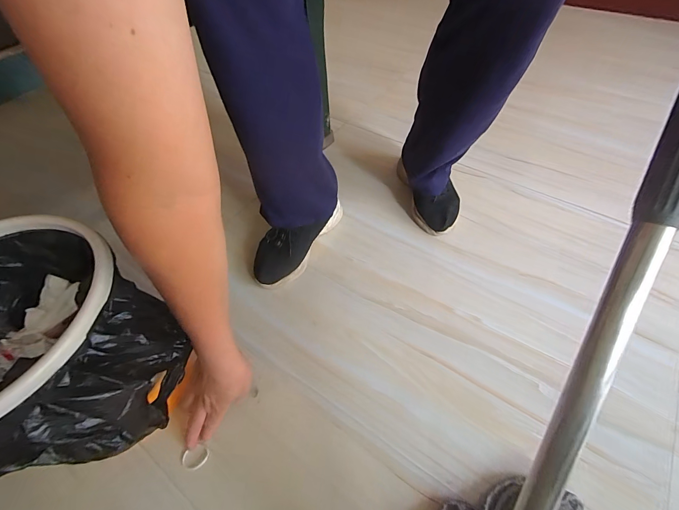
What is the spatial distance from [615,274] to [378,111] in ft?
4.985

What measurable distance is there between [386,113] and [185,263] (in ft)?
4.930

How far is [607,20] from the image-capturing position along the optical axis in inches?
38.80

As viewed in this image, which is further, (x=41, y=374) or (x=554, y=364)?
(x=554, y=364)

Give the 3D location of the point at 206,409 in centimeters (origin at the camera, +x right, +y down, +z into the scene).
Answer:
(-16.7, 19.5, 39.9)

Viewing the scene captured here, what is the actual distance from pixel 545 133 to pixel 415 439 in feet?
3.481

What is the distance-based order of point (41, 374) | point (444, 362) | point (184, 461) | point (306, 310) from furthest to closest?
point (306, 310) > point (444, 362) > point (184, 461) > point (41, 374)

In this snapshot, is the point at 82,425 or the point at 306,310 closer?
the point at 82,425

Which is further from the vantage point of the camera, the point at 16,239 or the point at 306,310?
the point at 306,310

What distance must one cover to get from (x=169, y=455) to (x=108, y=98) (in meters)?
0.453

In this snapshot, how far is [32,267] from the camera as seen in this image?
1.239 ft

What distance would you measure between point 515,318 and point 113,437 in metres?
0.555

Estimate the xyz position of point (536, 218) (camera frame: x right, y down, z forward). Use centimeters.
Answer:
(46.6, -8.5, 73.0)

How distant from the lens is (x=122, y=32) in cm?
14.0

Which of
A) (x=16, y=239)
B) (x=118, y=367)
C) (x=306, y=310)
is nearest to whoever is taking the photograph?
(x=118, y=367)

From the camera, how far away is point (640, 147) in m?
0.789

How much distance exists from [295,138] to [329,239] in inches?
10.91

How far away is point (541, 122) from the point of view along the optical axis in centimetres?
105.0

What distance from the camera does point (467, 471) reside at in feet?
1.319

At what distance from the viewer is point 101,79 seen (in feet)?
0.487

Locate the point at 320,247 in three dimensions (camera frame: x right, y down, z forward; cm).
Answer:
(-3.7, -1.5, 62.4)

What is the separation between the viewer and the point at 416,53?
5.013ft

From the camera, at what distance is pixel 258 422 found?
451 mm
